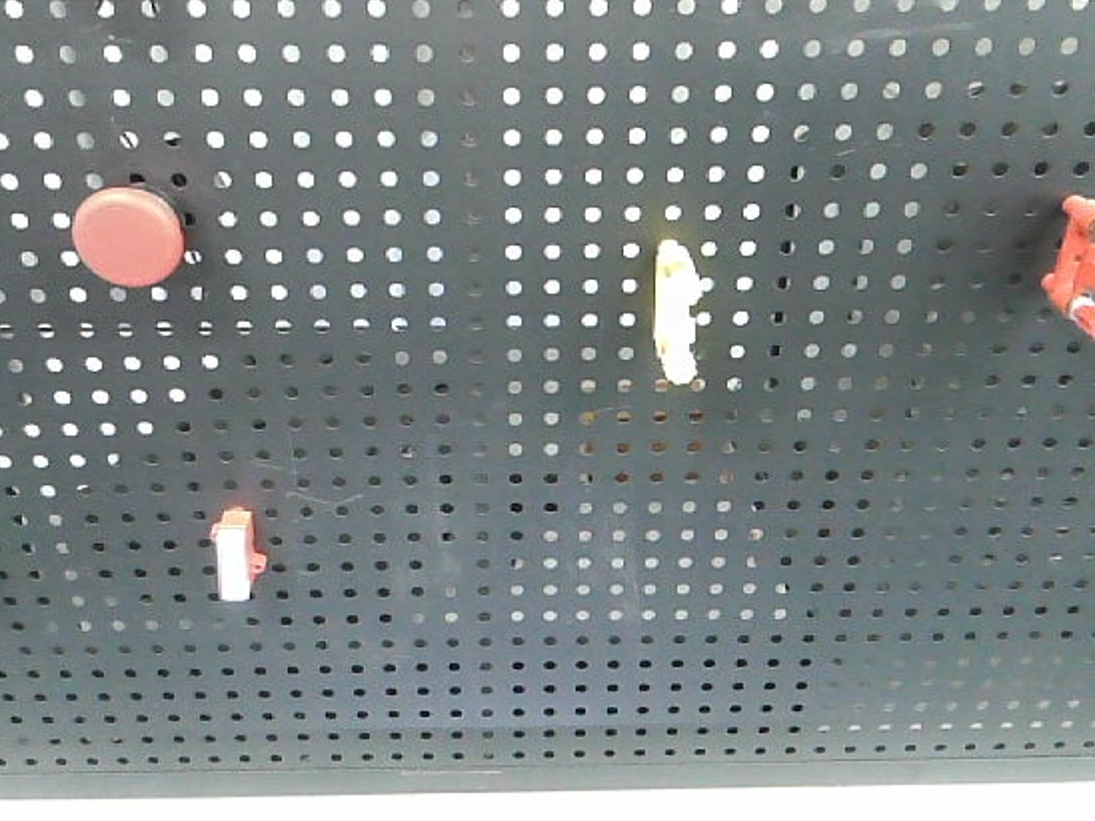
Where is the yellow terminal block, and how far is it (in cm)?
(674, 328), 36.7 cm
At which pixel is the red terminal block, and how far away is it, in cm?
(1088, 272), 37.3 cm
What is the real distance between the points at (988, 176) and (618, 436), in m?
0.18
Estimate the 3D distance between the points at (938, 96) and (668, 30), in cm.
10.7
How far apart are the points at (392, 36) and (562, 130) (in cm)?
7.1
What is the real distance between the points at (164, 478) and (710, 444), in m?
0.24
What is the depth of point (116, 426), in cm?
42.4
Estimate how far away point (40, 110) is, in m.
0.36
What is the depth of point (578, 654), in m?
0.49
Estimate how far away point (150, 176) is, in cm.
37.6
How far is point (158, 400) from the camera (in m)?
0.42
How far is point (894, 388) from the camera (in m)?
0.43
